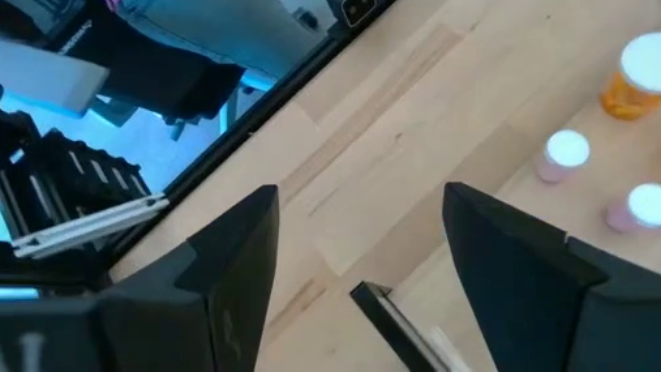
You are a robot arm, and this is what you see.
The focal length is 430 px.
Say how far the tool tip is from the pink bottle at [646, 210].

It measures 251 millimetres.

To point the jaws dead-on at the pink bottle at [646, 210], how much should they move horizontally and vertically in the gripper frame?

It's 193 millimetres to the right and 82 millimetres down.

